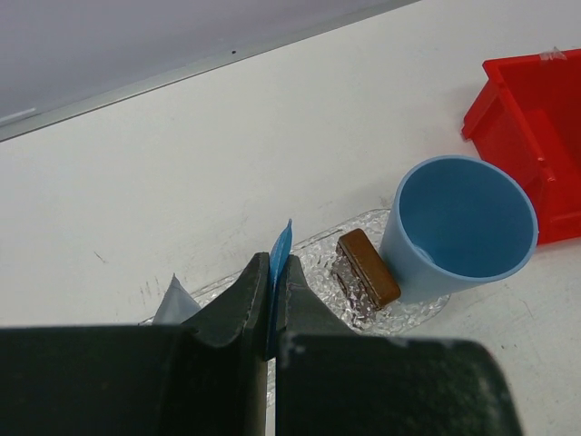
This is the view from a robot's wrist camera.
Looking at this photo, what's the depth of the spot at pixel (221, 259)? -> Roughly 34.8 centimeters from the viewpoint.
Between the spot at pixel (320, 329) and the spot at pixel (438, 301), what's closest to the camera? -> Going with the spot at pixel (320, 329).
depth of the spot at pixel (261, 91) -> Maybe 43.7 centimeters.
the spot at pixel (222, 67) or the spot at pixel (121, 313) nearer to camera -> Closer: the spot at pixel (121, 313)
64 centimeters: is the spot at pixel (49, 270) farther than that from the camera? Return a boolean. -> false
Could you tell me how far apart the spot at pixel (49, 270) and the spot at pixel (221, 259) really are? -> That's roughly 16.8 centimeters.
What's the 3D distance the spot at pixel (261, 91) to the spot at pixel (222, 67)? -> Roughly 6.5 centimeters.
